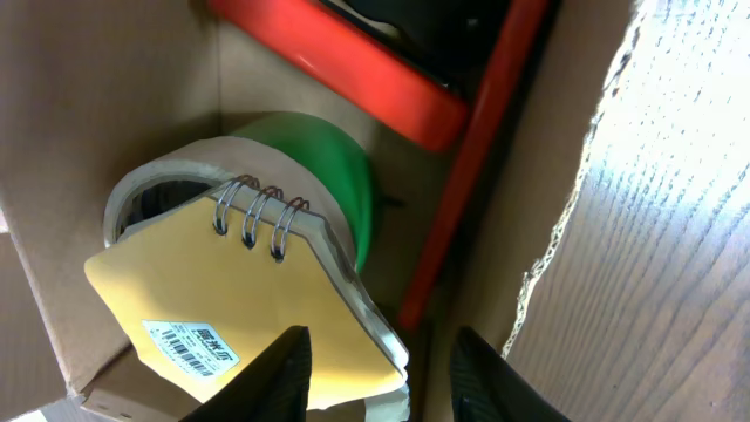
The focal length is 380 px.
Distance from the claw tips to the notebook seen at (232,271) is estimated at 0.04 m.
